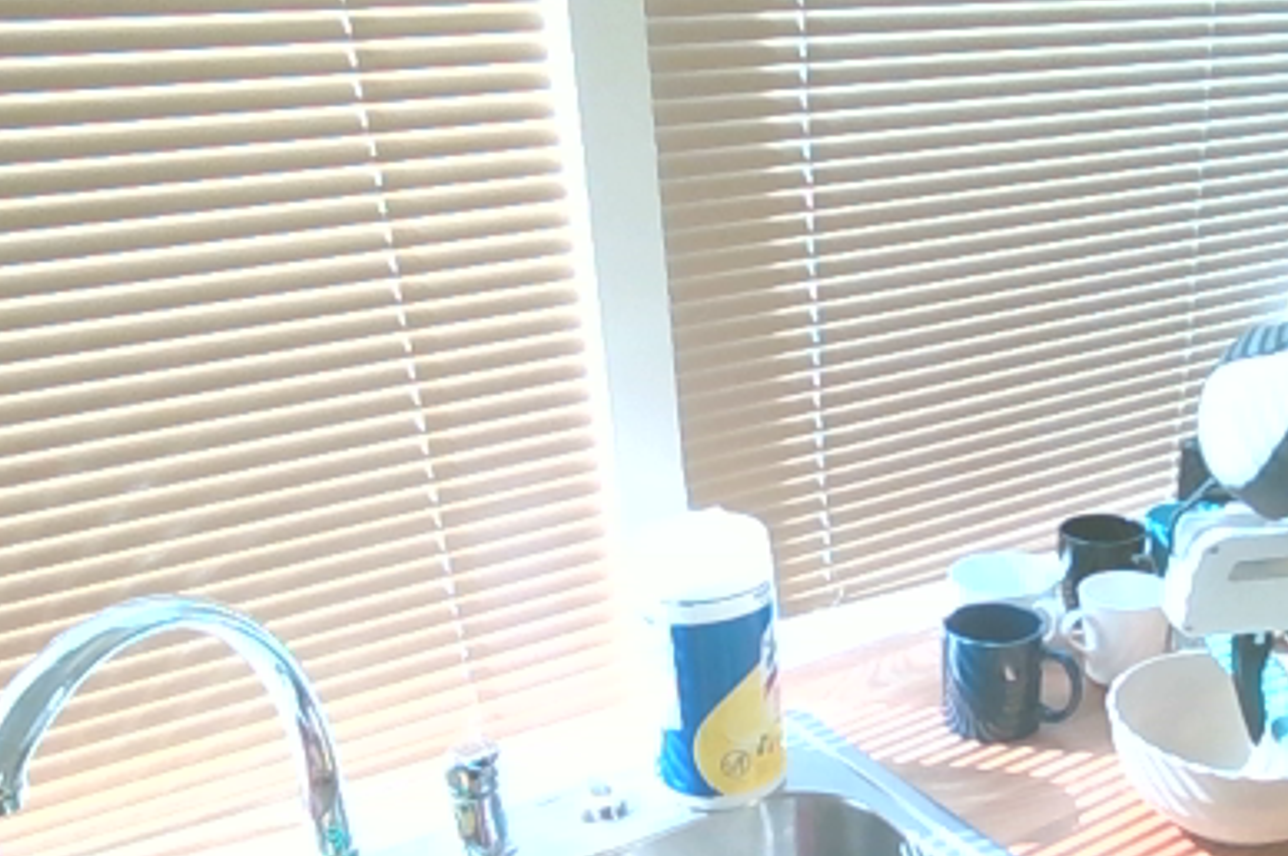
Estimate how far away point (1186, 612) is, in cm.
82.6
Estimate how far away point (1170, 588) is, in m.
0.832
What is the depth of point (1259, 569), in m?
0.817
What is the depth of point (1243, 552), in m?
0.808
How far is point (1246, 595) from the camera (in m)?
0.823
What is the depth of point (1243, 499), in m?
0.672
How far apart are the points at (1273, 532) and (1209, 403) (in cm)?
16.1
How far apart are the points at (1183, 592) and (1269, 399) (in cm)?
20.5
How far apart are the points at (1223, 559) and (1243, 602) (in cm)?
3.6
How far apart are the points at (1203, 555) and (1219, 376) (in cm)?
16.4
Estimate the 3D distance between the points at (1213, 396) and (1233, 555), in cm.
16.4
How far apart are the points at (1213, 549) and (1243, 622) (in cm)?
5.9
